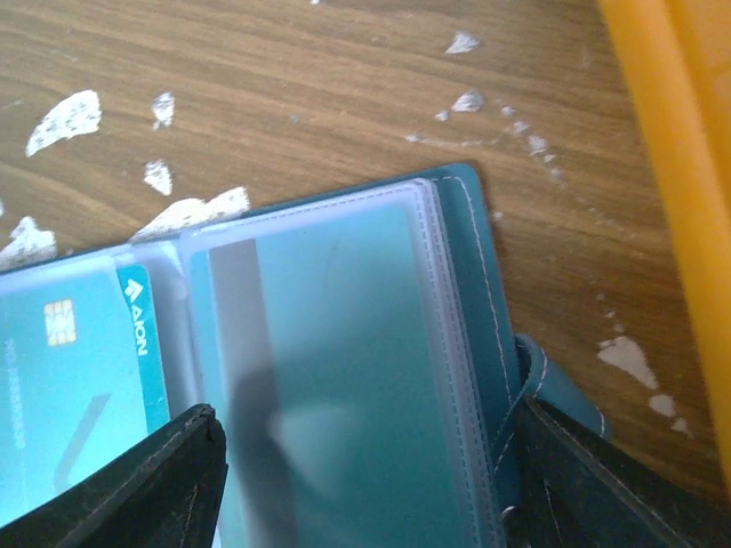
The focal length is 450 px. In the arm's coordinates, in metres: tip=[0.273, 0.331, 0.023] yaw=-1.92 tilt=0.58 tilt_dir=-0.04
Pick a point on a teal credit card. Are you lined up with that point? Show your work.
Teal credit card: pixel (82, 383)
Going straight down, the gripper lands at: (369, 429)
Offset right in the picture: about -0.071 m
Offset up in the picture: about 0.009 m
Picture right, in the arm's axes = (cos(yaw), sin(yaw)) = (cos(-1.92), sin(-1.92)) = (-0.342, -0.940)
Picture up, in the arm's axes = (-sin(yaw), cos(yaw)) = (0.940, -0.342)
Move = offset right * picture right + offset up * picture up = -0.071 * (-0.342, -0.940) + 0.009 * (0.940, -0.342) = (0.033, 0.064) m
New position = tip + move = (0.273, 0.331) + (0.033, 0.064) = (0.306, 0.395) m
Distance to move = sqrt(0.033^2 + 0.064^2) = 0.072 m
Lined up (within 0.02 m)? 0.072 >= 0.02, so no
